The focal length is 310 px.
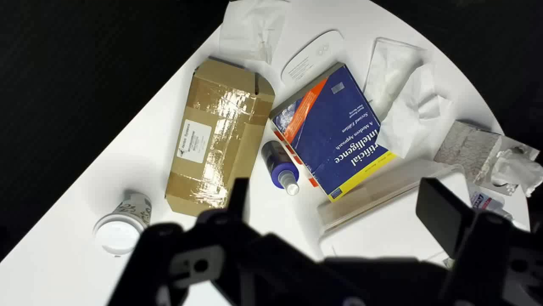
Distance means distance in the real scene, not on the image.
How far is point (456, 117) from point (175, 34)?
107.6 cm

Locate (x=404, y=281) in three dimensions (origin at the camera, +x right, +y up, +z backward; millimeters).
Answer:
(37, -36, -88)

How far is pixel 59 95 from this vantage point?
1293 millimetres

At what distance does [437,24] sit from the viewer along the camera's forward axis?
146.4 centimetres

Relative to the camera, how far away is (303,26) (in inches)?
24.03

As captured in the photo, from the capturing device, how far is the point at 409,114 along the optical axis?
2.153ft

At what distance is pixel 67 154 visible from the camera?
1.36m

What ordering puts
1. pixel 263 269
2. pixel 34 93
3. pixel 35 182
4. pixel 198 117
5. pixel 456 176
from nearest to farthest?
pixel 263 269
pixel 198 117
pixel 456 176
pixel 34 93
pixel 35 182

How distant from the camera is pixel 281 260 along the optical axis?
3.43 inches

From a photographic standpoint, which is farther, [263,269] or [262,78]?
[262,78]

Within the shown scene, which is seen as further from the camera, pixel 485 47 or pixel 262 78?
pixel 485 47

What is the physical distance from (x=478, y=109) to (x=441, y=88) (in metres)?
0.12

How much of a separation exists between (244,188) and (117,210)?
0.52 meters

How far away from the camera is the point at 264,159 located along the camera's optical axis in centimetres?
63.9

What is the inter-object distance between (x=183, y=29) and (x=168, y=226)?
133.1 cm

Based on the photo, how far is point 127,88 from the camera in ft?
4.32

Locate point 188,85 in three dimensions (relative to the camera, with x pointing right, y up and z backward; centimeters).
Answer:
(-16.6, 13.3, -60.8)

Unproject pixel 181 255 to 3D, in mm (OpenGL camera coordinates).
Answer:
(-31, -34, -106)

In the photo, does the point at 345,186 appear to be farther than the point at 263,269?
Yes

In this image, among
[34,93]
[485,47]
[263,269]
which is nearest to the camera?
[263,269]

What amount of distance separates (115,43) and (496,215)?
1436 millimetres

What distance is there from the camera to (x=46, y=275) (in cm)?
68.7

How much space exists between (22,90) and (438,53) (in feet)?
4.94
